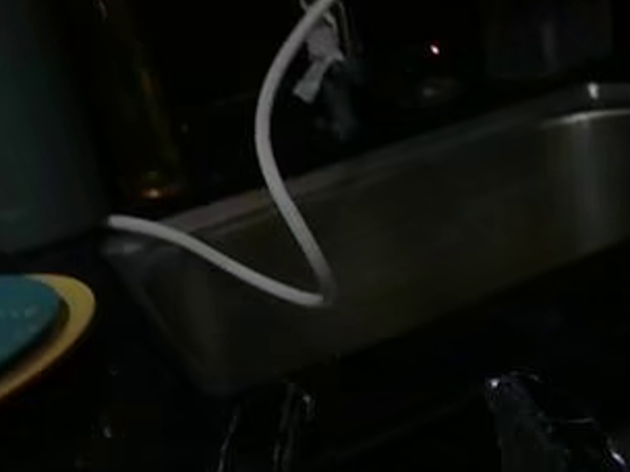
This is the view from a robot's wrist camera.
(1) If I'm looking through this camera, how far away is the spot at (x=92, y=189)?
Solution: 0.672 m.
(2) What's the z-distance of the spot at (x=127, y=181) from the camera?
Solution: 0.729 m.
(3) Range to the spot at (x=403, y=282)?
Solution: 0.792 m.
